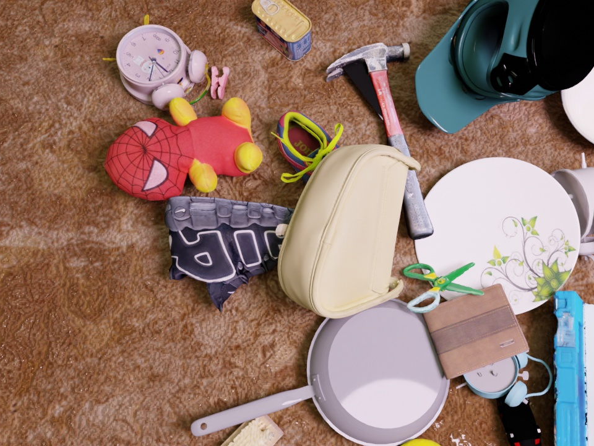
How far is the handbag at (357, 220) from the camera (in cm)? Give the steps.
Edge pixels: (346, 145), (346, 317)
Actual span ≈ 22.6 cm
Span in pixels = 317 - 145 = 172 px
Focal length ≈ 570 px
Depth = focal length * actual span / span in pixels = 570 * 22.6 / 172 = 74.9 cm
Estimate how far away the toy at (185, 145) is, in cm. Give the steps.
Edge pixels: (104, 166), (251, 120)
Actual span ≈ 22.2 cm
Span in pixels = sqrt((251 - 104)^2 + (166 - 120)^2) = 154 px
Depth = focal length * actual span / span in pixels = 570 * 22.2 / 154 = 82.2 cm
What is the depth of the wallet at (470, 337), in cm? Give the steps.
Edge pixels: (434, 346), (516, 316)
Actual span ≈ 11.7 cm
Span in pixels = sqrt((516 - 434)^2 + (346 - 316)^2) = 87 px
Depth = focal length * actual span / span in pixels = 570 * 11.7 / 87 = 76.7 cm
